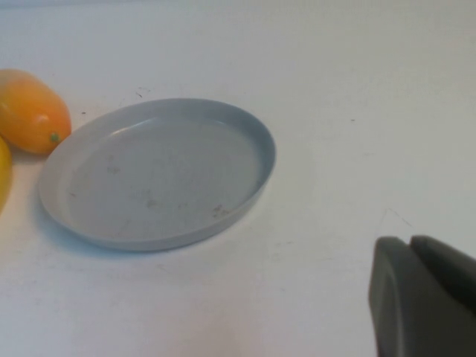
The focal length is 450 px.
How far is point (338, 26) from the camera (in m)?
0.597
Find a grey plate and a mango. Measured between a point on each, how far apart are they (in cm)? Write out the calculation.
Grey plate: at (156, 174), depth ≈ 39.1 cm
Mango: at (30, 111), depth ≈ 40.1 cm
Difference in the image plane ≈ 12.5 cm
Depth difference = 40.1 − 39.1 = 1.0 cm
Straight-line distance = √(difference in the image plane² + depth difference²) = √(12.5² + 1.0²) = 12.5 cm
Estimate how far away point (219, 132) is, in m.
0.429
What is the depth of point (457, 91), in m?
0.452
